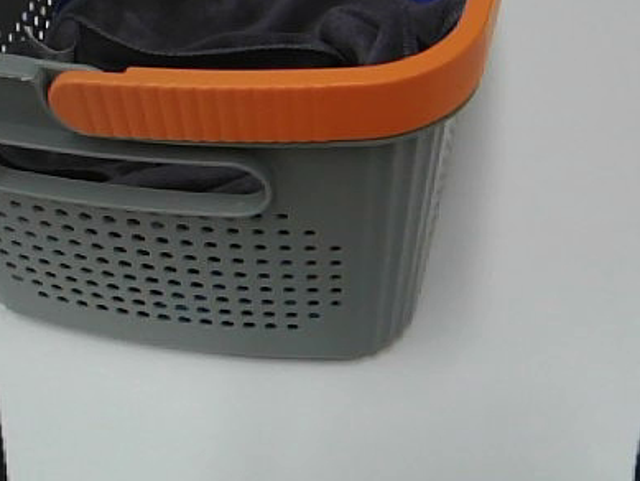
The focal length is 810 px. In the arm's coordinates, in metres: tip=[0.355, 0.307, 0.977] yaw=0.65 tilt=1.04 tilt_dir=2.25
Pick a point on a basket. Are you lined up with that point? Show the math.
Basket: pixel (175, 269)
Going straight down, the gripper lands: below the picture
Offset right in the picture: about -0.067 m
Offset up in the picture: about 0.153 m
Picture right, in the arm's axes = (cos(yaw), sin(yaw)) = (cos(0.65), sin(0.65)) = (0.796, 0.605)
Picture up, in the arm's axes = (-sin(yaw), cos(yaw)) = (-0.605, 0.796)
Move = offset right * picture right + offset up * picture up = -0.067 * (0.796, 0.605) + 0.153 * (-0.605, 0.796) = (-0.146, 0.081) m
Target = tip + move = (0.355, 0.307) + (-0.146, 0.081) = (0.209, 0.388) m
Distance to move = sqrt((-0.146)^2 + 0.081^2) = 0.167 m
Lined up (within 0.02 m)? 0.167 >= 0.02, so no
